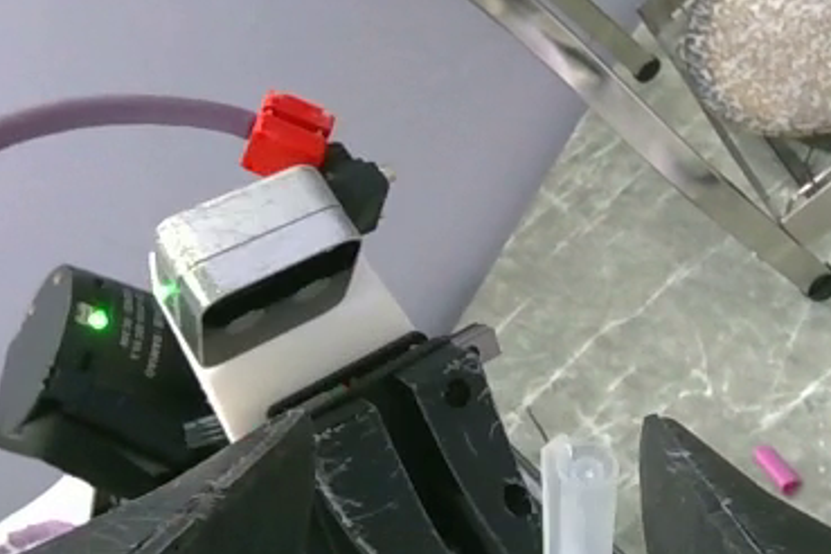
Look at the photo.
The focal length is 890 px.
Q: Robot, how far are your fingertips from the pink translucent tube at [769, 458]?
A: About 41.0 cm
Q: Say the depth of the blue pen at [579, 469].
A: About 16.3 cm
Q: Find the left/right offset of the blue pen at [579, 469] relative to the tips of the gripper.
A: 1.9 cm right
